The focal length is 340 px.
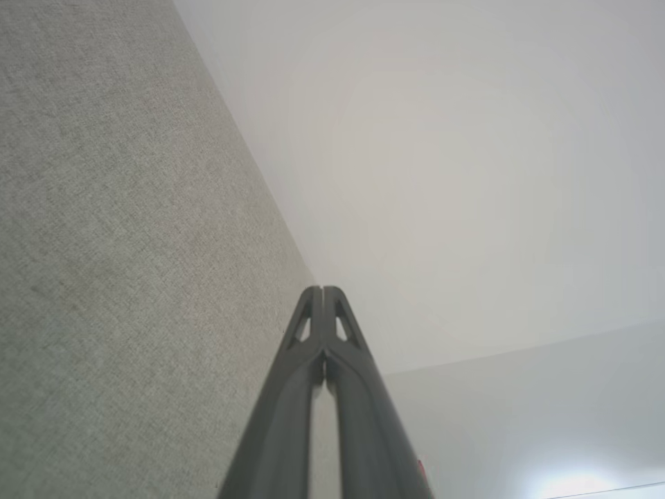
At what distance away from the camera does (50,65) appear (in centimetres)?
16.6

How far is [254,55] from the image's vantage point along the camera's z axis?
0.490m

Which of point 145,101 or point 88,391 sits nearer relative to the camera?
point 88,391

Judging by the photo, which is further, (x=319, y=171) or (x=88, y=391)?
(x=319, y=171)

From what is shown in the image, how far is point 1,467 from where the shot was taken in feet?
0.371

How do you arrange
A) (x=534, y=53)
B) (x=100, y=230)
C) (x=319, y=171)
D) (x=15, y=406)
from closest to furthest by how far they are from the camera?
(x=15, y=406)
(x=100, y=230)
(x=534, y=53)
(x=319, y=171)

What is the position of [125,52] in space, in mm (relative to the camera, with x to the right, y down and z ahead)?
(-142, -136, 222)

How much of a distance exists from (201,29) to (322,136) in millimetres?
234

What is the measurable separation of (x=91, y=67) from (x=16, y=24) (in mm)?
40

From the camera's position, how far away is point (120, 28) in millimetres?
225

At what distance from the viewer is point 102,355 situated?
0.155 m

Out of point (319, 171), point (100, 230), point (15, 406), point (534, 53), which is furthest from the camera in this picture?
point (319, 171)

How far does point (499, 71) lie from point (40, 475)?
569 mm

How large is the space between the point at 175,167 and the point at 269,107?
34.3 centimetres

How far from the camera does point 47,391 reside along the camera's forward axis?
0.132 meters

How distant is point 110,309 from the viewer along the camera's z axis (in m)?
0.163

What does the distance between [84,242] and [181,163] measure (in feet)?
0.335

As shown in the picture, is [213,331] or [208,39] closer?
[213,331]

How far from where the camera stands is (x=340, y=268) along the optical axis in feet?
2.309

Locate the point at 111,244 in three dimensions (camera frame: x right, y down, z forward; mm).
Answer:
(-115, -2, 172)

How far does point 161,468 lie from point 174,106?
0.787ft

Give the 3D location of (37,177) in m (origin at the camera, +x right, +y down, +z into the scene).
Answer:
(-0.134, -0.032, 0.146)

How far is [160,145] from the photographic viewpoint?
0.226 metres
